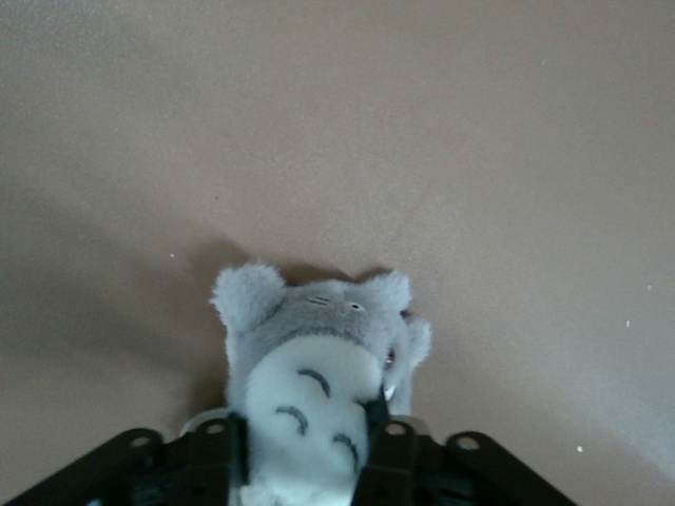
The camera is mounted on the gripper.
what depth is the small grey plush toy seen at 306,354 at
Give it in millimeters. 126 mm
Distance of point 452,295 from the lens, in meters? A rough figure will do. 0.20 m
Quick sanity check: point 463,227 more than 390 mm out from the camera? no
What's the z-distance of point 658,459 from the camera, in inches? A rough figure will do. 11 in
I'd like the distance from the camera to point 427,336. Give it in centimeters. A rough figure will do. 20 cm
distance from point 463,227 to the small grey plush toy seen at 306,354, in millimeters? 104 mm
